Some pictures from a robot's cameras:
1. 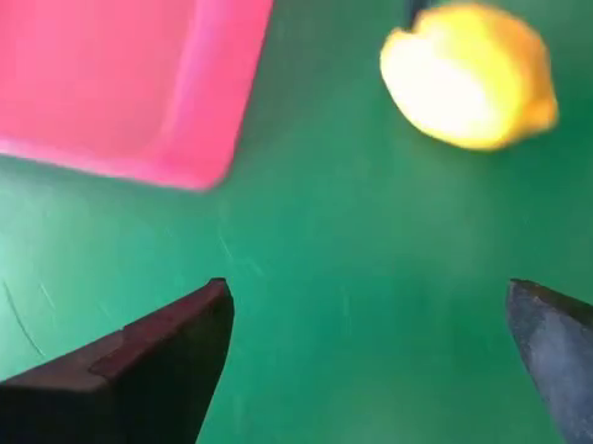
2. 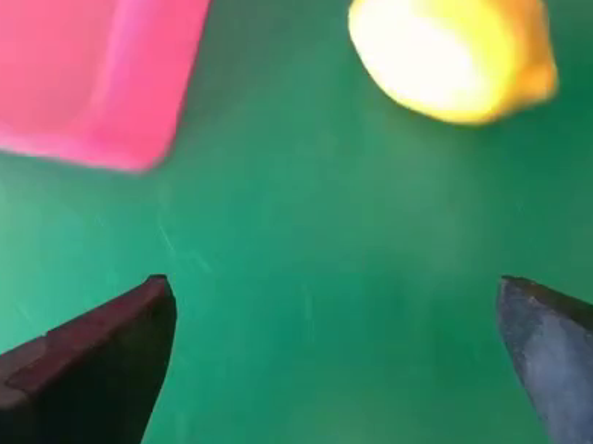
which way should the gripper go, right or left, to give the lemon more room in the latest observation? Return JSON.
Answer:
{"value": "left"}
